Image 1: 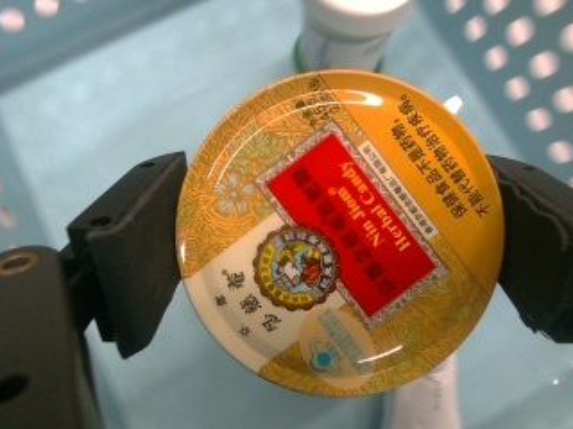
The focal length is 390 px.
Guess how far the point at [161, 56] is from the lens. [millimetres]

Around 178 mm.

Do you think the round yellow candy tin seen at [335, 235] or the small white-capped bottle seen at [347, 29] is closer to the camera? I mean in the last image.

Going with the round yellow candy tin.

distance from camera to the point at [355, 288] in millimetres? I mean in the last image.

That's 75 mm.

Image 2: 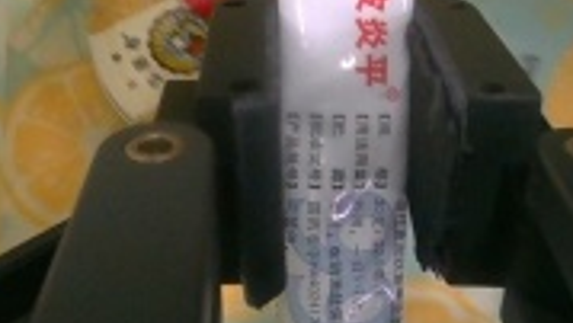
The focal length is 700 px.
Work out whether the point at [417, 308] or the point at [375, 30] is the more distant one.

The point at [417, 308] is the farther one.

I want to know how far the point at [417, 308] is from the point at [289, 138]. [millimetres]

My estimate is 127 mm.

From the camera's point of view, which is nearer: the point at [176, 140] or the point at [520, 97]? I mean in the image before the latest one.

The point at [520, 97] is the nearer one.

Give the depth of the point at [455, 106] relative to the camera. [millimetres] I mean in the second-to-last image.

The point at [455, 106] sits about 168 mm away.

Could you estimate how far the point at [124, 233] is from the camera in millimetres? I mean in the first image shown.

Roughly 66 mm.

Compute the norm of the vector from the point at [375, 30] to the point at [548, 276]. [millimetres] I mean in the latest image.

Roughly 35 mm.

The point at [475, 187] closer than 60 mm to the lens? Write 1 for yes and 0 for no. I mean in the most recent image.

0

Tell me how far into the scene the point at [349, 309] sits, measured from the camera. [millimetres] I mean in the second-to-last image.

Around 76 mm.

